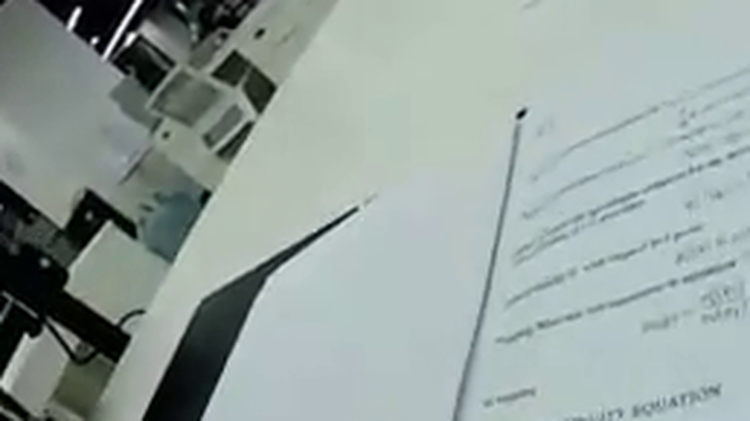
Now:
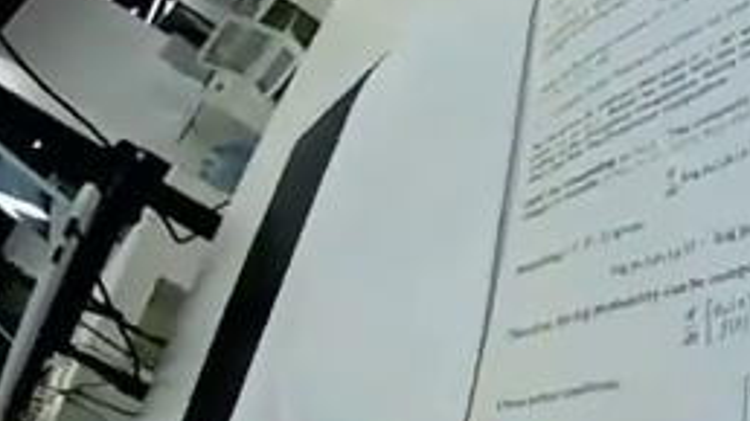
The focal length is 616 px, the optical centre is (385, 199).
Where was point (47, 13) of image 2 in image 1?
[3, 40]
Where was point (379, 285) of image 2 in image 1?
out of view
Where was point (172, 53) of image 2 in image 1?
[123, 95]
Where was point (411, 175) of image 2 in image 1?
out of view
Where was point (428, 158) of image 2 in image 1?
out of view
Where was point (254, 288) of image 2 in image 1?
out of view
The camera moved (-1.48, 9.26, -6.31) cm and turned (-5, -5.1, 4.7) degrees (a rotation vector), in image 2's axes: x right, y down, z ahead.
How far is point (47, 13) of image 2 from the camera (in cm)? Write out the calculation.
Same point in image 1: (3, 40)
Lens distortion: too large to triangulate
Depth ≈ 420.7 cm
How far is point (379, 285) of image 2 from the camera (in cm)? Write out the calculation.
Same point in image 1: out of view, so can't triangulate
Depth ≈ 21.0 cm
